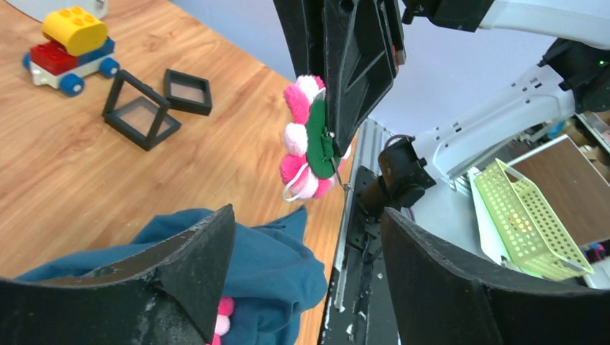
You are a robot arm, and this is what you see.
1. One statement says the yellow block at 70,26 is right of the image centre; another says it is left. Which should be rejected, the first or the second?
the first
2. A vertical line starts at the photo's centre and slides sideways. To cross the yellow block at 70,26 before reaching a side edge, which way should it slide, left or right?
left
